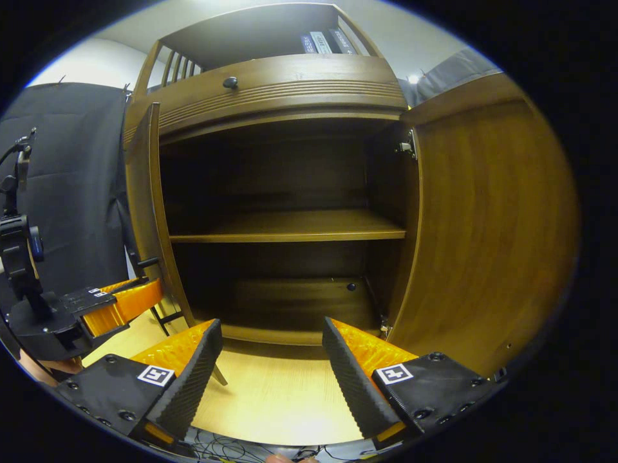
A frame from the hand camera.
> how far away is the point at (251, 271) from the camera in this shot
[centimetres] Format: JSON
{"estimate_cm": 71.9}
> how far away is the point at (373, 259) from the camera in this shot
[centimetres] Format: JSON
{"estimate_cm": 56.7}
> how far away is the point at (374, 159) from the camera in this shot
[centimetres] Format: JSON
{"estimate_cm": 49.8}
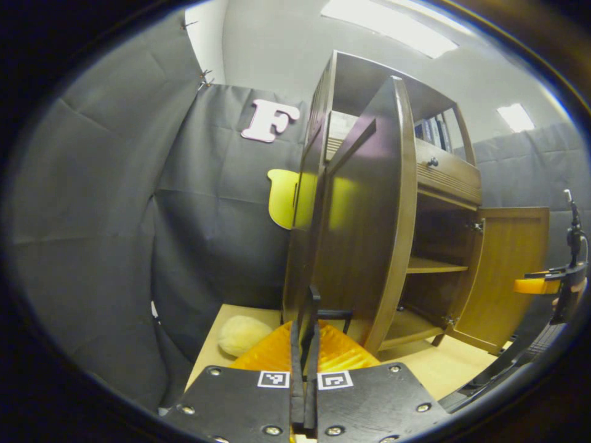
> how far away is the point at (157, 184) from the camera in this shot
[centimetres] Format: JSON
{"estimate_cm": 70.5}
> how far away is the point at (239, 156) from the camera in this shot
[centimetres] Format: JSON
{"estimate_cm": 84.6}
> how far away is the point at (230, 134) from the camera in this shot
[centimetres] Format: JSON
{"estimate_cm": 84.4}
